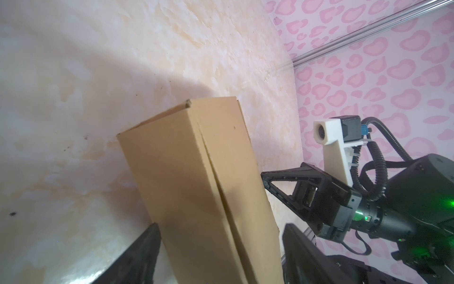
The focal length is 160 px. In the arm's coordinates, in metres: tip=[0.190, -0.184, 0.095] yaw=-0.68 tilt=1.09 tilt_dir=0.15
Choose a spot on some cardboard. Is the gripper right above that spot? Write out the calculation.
Cardboard: at (202, 179)
Where the gripper would land: (219, 233)
Error right in the picture ~ -0.020 m
Error up in the picture ~ 0.029 m
Picture right, in the arm's axes = (cos(yaw), sin(yaw)) = (cos(-0.68), sin(-0.68)) = (0.778, -0.629)
Picture up, in the arm's axes = (-sin(yaw), cos(yaw)) = (0.629, 0.778)
Move = error right * picture right + error up * picture up = -0.020 * (0.778, -0.629) + 0.029 * (0.629, 0.778) = (0.003, 0.035) m
Goal = tip + move = (0.190, -0.184) + (0.003, 0.035) = (0.193, -0.149) m
Length of the move = sqrt(0.003**2 + 0.035**2) = 0.035 m
Lined up (within 0.02 m)? 0.035 >= 0.02, so no
